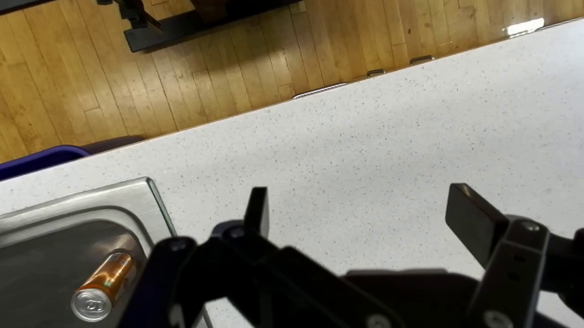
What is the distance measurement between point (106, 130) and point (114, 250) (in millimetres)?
814

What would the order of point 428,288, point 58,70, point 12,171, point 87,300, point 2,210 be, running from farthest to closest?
point 58,70 > point 12,171 > point 87,300 > point 2,210 > point 428,288

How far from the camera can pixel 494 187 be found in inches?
19.20

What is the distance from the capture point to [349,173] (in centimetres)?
45.6

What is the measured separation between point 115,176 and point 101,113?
3.116 ft

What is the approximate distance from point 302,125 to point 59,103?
1.15m

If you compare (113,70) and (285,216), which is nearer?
(285,216)

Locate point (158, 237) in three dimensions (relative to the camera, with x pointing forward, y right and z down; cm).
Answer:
(43.8, -18.0, 10.2)

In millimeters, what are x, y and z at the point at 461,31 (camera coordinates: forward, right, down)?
(1295, 647, -503)

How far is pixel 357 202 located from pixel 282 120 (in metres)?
0.15

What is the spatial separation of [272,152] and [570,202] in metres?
0.46

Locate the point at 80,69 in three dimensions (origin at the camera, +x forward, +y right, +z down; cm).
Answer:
(117.8, -75.7, -32.2)

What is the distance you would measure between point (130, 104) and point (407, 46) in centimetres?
106.4

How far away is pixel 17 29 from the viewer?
44.45 inches

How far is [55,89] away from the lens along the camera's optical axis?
1182mm

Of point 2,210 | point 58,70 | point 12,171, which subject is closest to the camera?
point 2,210

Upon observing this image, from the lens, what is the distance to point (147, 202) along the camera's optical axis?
0.43 m

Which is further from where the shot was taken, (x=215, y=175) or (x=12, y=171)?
(x=12, y=171)

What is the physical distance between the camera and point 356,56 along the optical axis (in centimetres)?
127.3

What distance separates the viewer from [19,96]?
1171mm

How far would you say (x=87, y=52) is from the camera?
1.17 meters

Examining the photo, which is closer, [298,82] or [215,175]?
[215,175]

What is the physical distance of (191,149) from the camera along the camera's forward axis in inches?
16.70
